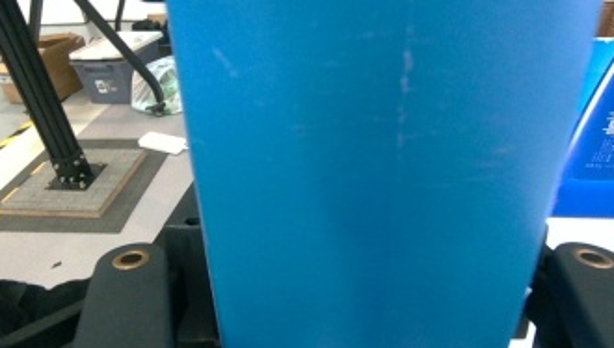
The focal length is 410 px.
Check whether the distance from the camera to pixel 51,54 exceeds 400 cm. no
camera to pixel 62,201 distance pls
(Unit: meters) 1.502 m
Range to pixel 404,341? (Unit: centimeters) 7.0 cm
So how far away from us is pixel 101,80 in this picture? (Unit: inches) 85.9 in
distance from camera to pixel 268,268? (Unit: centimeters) 6.1 cm
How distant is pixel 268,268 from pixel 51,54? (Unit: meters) 2.667 m
